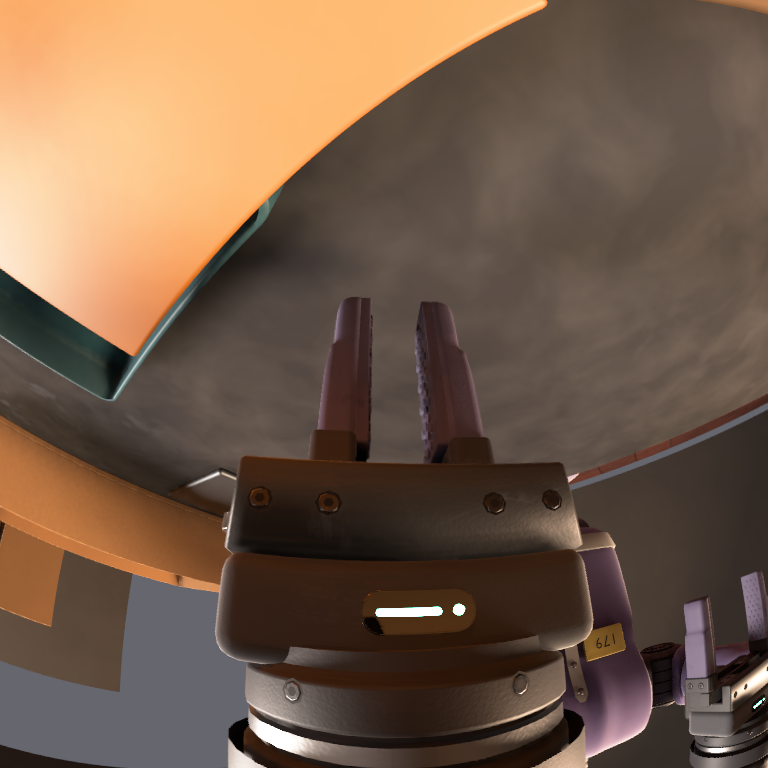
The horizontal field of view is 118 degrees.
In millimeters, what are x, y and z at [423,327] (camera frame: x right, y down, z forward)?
(12, -18, 116)

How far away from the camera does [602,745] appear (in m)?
0.229

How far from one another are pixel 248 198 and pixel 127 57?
4.8 cm

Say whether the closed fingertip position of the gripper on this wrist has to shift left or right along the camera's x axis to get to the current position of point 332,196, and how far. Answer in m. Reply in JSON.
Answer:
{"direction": "left", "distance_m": 0.022}

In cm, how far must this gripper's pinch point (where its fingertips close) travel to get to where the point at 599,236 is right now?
9.5

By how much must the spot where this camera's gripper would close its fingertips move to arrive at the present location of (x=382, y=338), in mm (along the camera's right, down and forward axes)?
(-4, 1, 55)

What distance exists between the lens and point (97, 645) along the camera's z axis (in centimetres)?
129.9

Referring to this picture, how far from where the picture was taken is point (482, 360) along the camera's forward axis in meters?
0.196

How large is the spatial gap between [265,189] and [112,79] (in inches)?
1.93

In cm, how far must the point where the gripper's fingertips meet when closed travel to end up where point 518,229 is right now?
6.2

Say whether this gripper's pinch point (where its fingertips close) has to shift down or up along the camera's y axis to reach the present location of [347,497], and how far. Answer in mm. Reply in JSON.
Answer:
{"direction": "down", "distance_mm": 44}

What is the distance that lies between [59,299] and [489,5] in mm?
154

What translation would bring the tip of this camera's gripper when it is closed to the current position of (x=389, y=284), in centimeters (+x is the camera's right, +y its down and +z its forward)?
(-0.1, -1.9, 2.8)

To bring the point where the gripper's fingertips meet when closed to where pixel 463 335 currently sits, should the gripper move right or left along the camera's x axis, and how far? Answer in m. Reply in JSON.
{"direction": "right", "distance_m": 0.036}

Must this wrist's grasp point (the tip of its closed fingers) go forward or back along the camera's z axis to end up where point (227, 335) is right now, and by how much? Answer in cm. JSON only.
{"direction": "forward", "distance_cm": 5.3}

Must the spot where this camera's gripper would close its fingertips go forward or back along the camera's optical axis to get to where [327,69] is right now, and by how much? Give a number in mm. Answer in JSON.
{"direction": "back", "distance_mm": 74}

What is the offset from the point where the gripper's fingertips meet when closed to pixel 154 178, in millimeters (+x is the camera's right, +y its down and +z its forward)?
(-60, -27, -58)

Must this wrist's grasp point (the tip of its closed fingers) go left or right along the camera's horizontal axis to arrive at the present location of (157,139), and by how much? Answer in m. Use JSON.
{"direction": "left", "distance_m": 0.056}

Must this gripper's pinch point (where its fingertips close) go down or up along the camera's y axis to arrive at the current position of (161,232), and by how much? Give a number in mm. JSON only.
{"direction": "up", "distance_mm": 18}

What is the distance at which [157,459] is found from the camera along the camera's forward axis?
31.9cm
